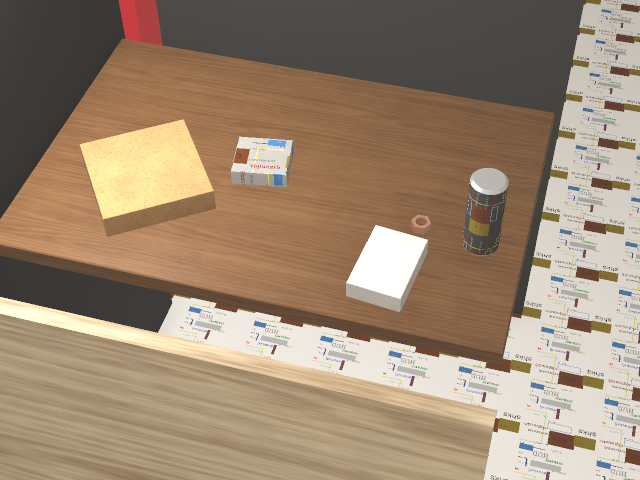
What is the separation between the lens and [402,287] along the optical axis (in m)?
1.50

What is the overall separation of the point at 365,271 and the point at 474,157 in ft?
1.06

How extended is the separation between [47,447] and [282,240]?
1.576 ft

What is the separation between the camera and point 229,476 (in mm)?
1212

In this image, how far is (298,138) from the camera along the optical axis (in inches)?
68.97

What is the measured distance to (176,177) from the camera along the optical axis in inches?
64.43

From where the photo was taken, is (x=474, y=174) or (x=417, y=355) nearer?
(x=474, y=174)

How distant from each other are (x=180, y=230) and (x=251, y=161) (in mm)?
160

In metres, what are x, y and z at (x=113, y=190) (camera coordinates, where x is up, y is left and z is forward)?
(0.074, 0.310, 1.619)

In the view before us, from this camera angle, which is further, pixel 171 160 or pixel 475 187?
pixel 171 160

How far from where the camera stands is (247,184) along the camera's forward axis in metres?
1.68

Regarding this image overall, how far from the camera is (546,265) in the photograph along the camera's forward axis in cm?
257.1

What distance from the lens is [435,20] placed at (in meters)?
1.96

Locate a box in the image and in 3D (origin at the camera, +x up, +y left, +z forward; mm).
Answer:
[387, 268], at (-40, -95, 1519)

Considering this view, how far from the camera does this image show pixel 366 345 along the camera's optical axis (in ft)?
7.93

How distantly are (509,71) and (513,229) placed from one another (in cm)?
48.8

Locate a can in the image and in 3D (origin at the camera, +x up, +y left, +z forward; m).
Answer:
(485,211), at (0.040, -0.230, 1.500)

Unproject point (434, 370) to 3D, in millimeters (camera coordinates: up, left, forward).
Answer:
(-286, -251, 2368)

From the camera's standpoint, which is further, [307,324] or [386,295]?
[307,324]
